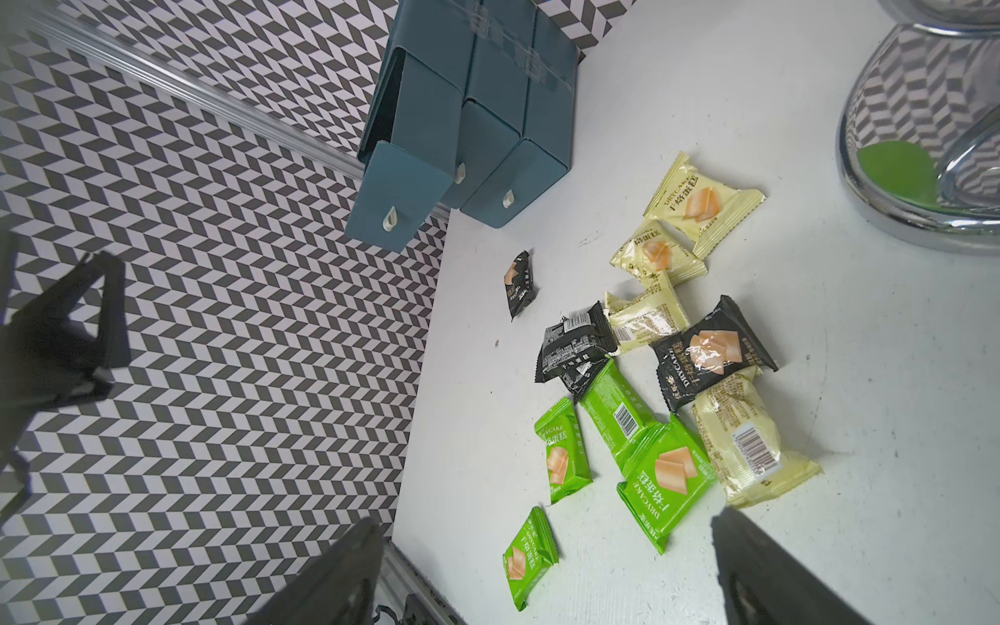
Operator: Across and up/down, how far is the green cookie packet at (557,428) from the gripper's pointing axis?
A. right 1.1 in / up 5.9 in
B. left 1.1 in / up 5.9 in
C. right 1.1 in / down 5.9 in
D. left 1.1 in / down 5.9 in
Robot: C
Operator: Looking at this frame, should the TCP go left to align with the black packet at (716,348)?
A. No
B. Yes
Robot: A
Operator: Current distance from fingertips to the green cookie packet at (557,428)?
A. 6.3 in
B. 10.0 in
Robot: B
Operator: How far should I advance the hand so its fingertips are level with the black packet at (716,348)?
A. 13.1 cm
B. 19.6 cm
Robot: A
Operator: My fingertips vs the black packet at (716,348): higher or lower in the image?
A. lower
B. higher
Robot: A
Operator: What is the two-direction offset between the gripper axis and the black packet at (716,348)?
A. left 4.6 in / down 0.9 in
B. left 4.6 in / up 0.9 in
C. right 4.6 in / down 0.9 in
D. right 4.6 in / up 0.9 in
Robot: C
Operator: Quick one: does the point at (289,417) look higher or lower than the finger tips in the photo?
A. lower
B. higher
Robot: B
